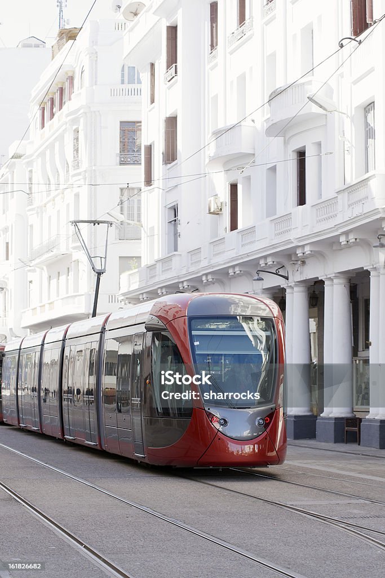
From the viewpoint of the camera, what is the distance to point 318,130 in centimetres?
2773

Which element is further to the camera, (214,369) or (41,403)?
(41,403)

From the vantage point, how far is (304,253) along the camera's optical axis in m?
26.9

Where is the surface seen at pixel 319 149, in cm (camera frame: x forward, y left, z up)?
(2811, -349, 383)

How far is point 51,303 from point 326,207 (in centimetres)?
3116

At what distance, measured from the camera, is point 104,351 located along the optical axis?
794 inches

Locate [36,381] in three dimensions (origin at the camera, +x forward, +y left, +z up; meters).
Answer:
(28.09, 4.28, -2.54)

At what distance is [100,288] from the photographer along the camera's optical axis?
167 feet

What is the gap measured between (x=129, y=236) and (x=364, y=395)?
27388 mm

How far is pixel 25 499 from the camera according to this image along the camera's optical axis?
1270 centimetres

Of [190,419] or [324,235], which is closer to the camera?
[190,419]

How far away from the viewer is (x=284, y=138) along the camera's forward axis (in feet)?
96.2

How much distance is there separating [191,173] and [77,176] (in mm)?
17368

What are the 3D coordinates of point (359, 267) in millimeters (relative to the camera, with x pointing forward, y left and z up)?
(25344, -4142, 525)

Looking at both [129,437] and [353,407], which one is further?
[353,407]

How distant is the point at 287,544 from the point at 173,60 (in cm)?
3092

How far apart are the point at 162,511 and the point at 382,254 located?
13657mm

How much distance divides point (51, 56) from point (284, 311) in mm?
43704

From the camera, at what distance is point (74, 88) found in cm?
5416

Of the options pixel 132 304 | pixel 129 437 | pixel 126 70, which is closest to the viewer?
pixel 129 437

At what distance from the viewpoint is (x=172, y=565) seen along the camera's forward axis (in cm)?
816

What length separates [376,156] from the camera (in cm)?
2402

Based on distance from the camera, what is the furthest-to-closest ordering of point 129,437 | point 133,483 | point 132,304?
point 132,304 > point 129,437 > point 133,483
